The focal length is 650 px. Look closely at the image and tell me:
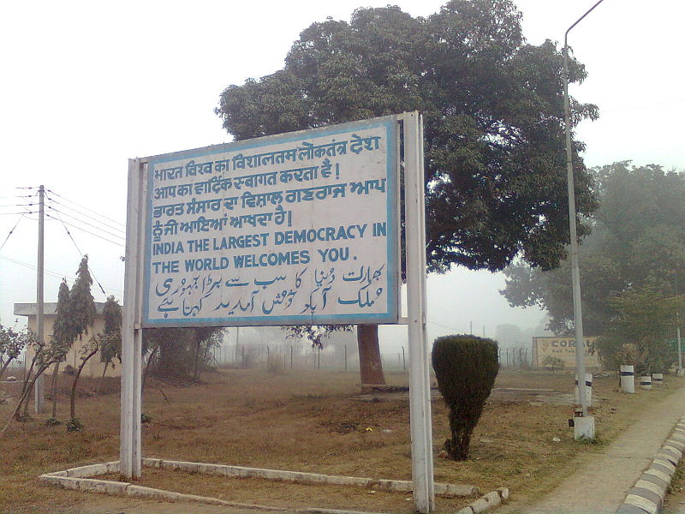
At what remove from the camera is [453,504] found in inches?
248

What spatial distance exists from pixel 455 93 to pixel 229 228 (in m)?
12.4

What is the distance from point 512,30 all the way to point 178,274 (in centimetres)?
1406

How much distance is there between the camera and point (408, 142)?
6.68m

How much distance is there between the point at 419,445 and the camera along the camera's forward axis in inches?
239

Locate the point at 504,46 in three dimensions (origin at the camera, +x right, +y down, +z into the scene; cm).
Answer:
(448, -580, 1795)

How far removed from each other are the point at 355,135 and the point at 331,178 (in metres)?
0.52

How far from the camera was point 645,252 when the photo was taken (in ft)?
129

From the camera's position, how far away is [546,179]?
17000 mm

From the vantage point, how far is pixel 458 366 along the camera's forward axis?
8133mm

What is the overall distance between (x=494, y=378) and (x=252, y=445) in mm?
4560

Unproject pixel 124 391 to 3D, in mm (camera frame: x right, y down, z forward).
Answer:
(-2628, 1626, 7844)

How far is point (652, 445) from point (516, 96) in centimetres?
1060

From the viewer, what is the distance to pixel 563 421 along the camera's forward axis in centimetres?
1277

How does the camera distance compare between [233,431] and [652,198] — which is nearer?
[233,431]

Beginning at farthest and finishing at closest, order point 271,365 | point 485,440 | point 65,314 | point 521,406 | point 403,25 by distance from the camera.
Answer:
point 271,365 → point 65,314 → point 403,25 → point 521,406 → point 485,440

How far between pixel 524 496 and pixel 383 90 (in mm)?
12443

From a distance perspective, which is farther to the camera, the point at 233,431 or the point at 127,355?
the point at 233,431

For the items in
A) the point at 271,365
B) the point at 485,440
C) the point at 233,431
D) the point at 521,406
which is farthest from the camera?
the point at 271,365

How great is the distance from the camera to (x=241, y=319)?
7.34 metres

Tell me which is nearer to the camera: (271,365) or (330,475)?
(330,475)

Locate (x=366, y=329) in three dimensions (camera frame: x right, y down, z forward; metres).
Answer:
(0.73, 2.24, 20.17)

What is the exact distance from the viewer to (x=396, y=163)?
6688 millimetres
